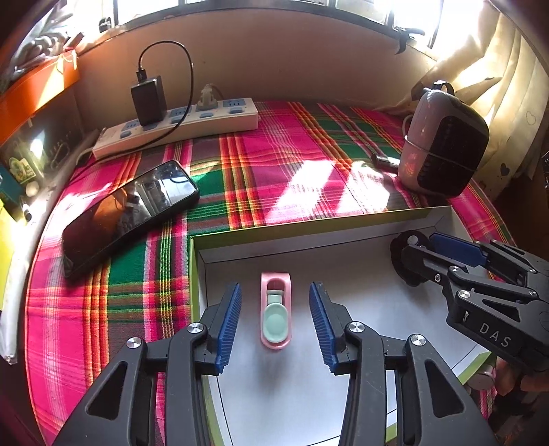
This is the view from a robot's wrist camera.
**What's the camera depth reading for the spot at <275, 118> in cm? No need to be exact. Answer in JSON.**
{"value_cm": 30}

**distance camera the spot at <193, 59>
Answer in cm. No need to be exact. Answer in JSON.**
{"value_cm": 27}

**Distance between the spot at <367, 214> and the spot at <275, 118> please
Answer in cm. No need to be exact. Answer in JSON.**
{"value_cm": 24}

**Checking: how far is the spot at <150, 324> from the spot at <160, 192> in cm? No need to be exact. Answer in JSON.**
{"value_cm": 12}

